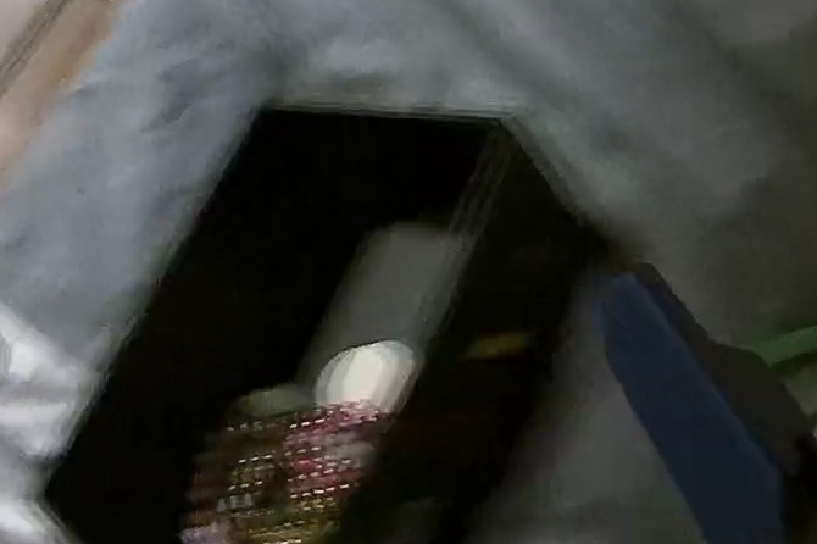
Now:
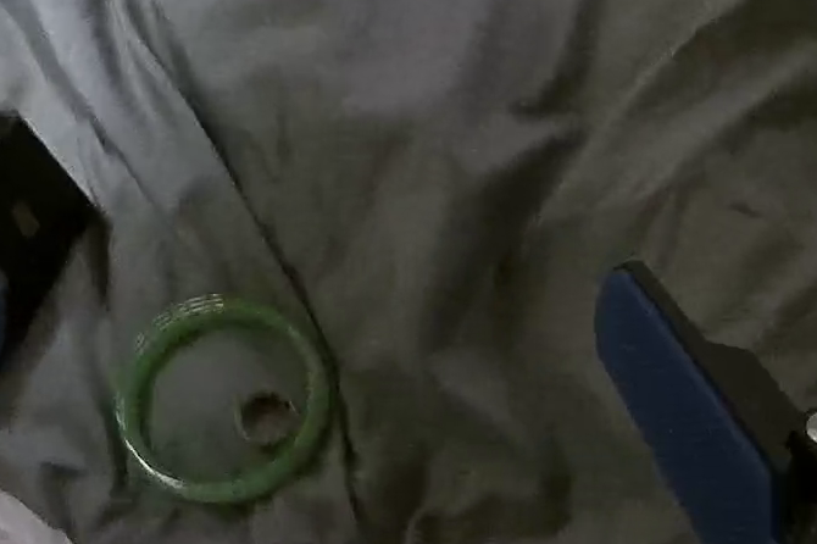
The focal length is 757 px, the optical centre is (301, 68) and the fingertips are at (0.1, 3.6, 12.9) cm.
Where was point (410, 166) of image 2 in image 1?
out of view
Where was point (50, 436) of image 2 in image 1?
[597, 541]
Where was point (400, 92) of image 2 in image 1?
out of view
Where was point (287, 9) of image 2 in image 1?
out of view
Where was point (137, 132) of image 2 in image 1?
[658, 116]
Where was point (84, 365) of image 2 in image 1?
[634, 442]
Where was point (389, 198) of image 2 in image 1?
out of view
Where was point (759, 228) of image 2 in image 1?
out of view
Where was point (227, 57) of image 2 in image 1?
[764, 5]
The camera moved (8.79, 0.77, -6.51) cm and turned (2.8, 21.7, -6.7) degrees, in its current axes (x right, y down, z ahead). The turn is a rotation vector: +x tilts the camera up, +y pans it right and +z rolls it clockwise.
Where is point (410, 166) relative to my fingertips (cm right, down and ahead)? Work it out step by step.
Same point in image 1: out of view, so can't triangulate
Estimated depth ≈ 23.6 cm
Right of the camera = (x − centre x) × depth ÷ focal length = (410 − 301) × 23.6 ÷ 757 = 3.4 cm
Down from the camera = (y − centre y) × depth ÷ focal length = (166 − 68) × 23.6 ÷ 757 = 3.1 cm
From the fingertips = (right, down, depth) − fingertips = (3.4, 3.1, 23.6) − (0.1, 3.6, 12.9) = (3.3, -0.5, 10.7) cm
Is that point where the fingertips would close? no
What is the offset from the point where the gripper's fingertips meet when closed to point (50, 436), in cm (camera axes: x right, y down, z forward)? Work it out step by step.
Same point in image 1: (597, 541)
Lens distortion: too large to triangulate
Estimated depth ≈ 23.0 cm
Right of the camera ≈ -8.7 cm
Down from the camera ≈ 12.8 cm
From the fingertips = (right, down, depth) − fingertips = (-8.7, 12.8, 23.0) − (0.1, 3.6, 12.9) = (-8.8, 9.2, 10.1) cm
Is that point where the fingertips would close? no
